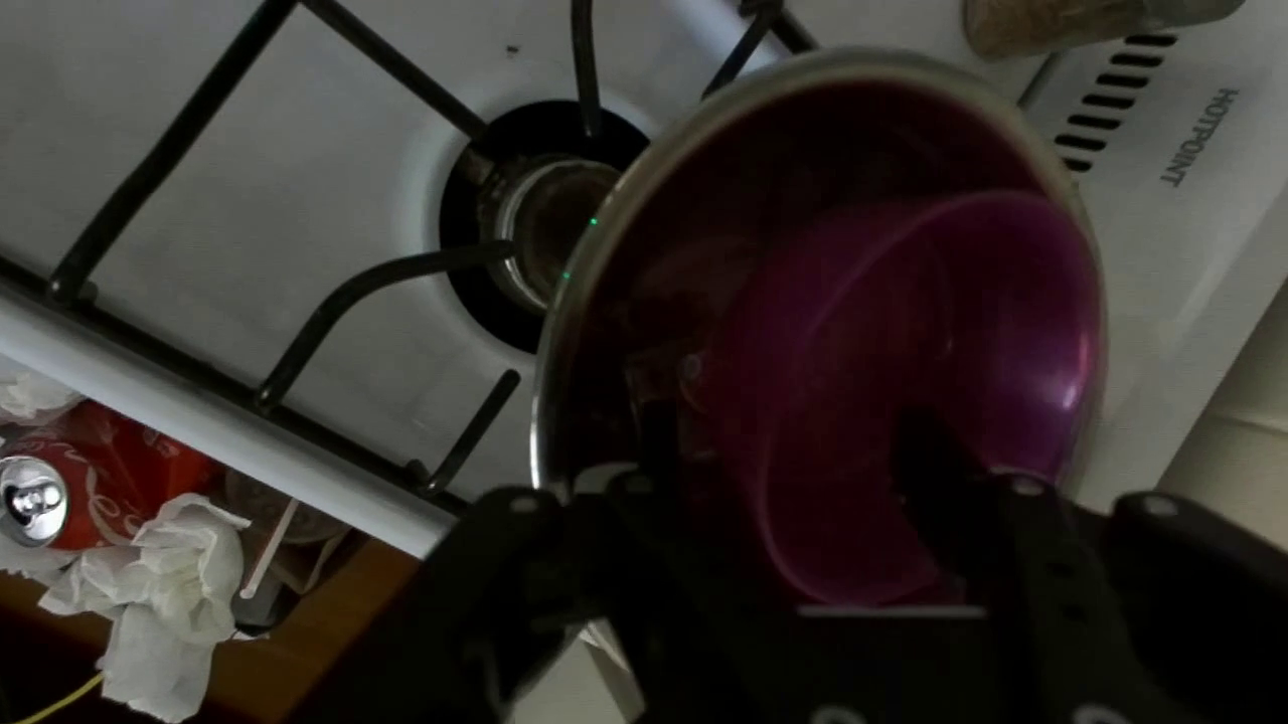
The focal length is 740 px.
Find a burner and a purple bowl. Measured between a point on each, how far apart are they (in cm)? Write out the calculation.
Burner: at (554, 227), depth ≈ 27.6 cm
Purple bowl: at (886, 342), depth ≈ 22.3 cm
Gap across the image ≈ 11.6 cm
Depth gap = 27.6 - 22.3 = 5.3 cm
Straight-line distance = √(gap across the image² + depth gap²) = √(11.6² + 5.3²) = 12.8 cm
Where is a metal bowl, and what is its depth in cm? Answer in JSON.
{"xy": [875, 63], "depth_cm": 17.0}
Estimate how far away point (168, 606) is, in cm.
46.2
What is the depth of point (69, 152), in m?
0.224
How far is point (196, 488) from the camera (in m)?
0.473
